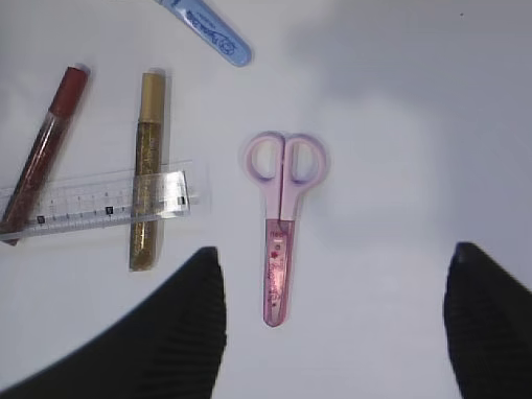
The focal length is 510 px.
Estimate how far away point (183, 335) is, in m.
0.091
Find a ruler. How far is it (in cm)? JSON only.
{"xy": [95, 201], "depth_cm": 34.3}
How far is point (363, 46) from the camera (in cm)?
32.2
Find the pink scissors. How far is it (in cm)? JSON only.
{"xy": [280, 224], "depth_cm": 32.8}
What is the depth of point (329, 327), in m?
0.330
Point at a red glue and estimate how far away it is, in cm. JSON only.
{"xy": [47, 144], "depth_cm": 34.7}
